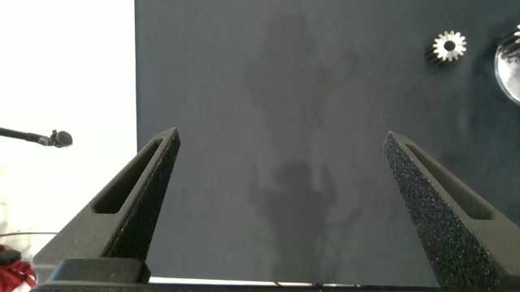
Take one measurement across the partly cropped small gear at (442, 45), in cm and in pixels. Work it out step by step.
True size ~ 4.1 cm
Edges: (434, 39), (458, 57)
Size in pixels = sqrt((458 - 434)**2 + (57 - 39)**2) = 30 px
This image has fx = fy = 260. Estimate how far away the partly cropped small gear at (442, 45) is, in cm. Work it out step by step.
Depth = focal length * true size / size in pixels = 260 * 4.1 / 30 = 35.5 cm
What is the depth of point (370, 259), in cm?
39.3
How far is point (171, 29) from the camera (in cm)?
44.5
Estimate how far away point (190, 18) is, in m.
0.441
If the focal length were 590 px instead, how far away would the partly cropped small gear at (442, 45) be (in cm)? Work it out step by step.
Depth = focal length * true size / size in pixels = 590 * 4.1 / 30 = 80.6 cm
